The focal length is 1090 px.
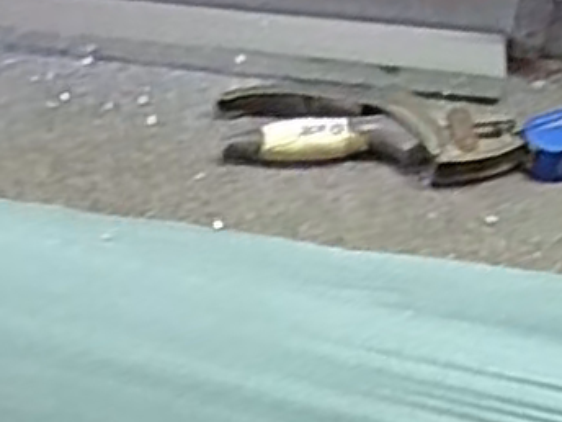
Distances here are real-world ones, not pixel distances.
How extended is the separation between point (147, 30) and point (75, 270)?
233 millimetres

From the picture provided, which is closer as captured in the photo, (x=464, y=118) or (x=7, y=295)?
(x=7, y=295)

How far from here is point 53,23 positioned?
0.715 m

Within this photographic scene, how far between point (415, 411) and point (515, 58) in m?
0.303

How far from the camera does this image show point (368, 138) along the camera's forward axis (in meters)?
0.642

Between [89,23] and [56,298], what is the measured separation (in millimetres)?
253

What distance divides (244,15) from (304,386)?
311mm

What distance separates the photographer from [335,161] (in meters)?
0.647

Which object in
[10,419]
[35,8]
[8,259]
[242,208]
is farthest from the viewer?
[35,8]

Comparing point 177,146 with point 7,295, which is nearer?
point 7,295

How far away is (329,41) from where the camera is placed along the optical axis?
0.712 meters

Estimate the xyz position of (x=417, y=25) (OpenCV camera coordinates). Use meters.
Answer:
(0.088, -0.119, 0.709)

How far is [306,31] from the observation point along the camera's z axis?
28.23 inches

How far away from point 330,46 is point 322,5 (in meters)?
0.029

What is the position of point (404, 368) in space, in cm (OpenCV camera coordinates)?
(5.8, 7.4, 51.0)

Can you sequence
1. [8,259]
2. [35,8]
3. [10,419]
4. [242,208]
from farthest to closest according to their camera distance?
[35,8] > [242,208] > [8,259] > [10,419]

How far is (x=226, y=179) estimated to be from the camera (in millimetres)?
637

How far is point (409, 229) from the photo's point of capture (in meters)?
0.624

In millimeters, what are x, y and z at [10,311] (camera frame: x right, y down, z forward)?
(-130, 48, 522)

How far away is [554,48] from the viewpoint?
2.314 ft

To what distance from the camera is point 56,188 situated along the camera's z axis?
0.627 meters

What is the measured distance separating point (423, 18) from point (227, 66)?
129 millimetres

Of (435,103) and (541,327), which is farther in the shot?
(435,103)
